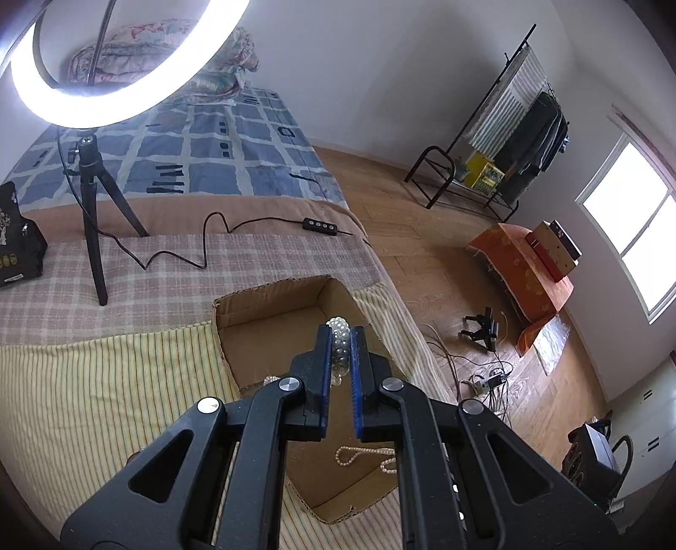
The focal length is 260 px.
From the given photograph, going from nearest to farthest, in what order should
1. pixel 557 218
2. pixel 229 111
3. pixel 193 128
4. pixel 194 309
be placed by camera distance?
pixel 194 309
pixel 193 128
pixel 229 111
pixel 557 218

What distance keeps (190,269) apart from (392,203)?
4.388 feet

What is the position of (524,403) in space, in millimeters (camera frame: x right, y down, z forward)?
(910, 668, 905)

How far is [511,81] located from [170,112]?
1.89 meters

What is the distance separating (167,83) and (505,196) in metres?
2.55

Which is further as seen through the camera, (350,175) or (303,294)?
(350,175)

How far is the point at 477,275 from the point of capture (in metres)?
1.42

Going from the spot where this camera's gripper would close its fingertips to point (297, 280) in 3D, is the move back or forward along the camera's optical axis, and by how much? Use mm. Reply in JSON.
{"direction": "forward", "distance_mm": 181}

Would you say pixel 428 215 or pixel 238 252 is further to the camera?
pixel 428 215

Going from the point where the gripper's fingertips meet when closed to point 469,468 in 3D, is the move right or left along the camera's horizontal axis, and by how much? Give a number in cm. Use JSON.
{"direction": "right", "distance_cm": 3.4}

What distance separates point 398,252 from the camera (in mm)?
1179

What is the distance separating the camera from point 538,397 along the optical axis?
3.207ft

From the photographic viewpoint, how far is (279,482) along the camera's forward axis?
0.04 m

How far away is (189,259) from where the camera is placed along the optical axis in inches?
12.99

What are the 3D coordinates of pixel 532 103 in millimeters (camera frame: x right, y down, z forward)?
(1505, -1271, 1288)

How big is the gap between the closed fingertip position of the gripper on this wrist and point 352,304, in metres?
0.20

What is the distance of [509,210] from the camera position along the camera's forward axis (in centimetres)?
251.7

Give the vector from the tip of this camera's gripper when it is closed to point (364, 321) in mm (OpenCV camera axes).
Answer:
(32, 32, 186)

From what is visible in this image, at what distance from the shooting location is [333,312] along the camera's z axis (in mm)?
352

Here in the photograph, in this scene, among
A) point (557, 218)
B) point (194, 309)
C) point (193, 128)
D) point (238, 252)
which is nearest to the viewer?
point (194, 309)

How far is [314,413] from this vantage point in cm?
6.9

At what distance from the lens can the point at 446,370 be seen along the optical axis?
83.8 centimetres

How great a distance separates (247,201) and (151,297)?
261 mm

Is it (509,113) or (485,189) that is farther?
(485,189)

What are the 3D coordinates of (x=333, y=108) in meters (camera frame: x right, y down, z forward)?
(-0.038, -0.985, 1.411)

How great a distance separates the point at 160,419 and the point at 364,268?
39.9 centimetres

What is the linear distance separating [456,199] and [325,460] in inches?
92.61
